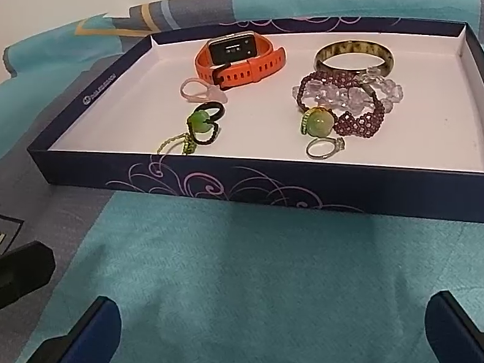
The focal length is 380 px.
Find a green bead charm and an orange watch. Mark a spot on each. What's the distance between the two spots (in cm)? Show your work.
Green bead charm: at (317, 121), depth ≈ 21.6 cm
Orange watch: at (242, 48), depth ≈ 30.9 cm
Gap in the image plane ≈ 9.9 cm
Depth gap = 30.9 - 21.6 = 9.3 cm
Distance = sqrt(gap in the image plane^2 + depth gap^2) = sqrt(9.9^2 + 9.3^2) = 13.6 cm
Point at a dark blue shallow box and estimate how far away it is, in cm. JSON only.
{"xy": [446, 156], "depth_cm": 19.4}
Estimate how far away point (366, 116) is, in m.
0.214
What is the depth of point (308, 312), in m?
0.146
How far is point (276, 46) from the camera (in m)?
0.311
